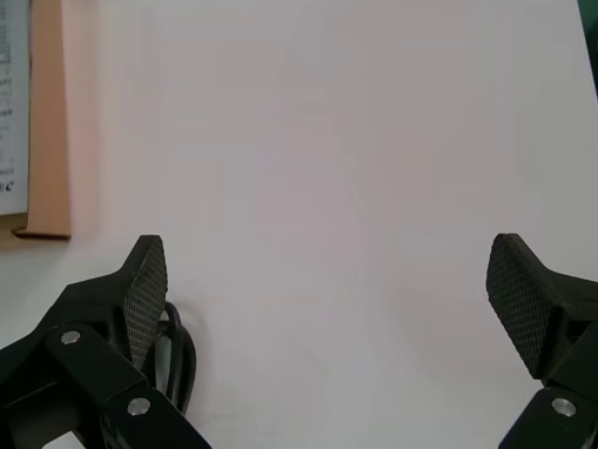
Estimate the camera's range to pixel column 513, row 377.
about 30.8 cm
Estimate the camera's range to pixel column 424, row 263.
about 31.7 cm
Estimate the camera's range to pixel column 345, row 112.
about 32.6 cm
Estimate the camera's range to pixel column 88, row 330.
about 10.7 cm
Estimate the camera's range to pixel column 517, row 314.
about 13.7 cm
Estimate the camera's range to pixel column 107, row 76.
about 34.9 cm
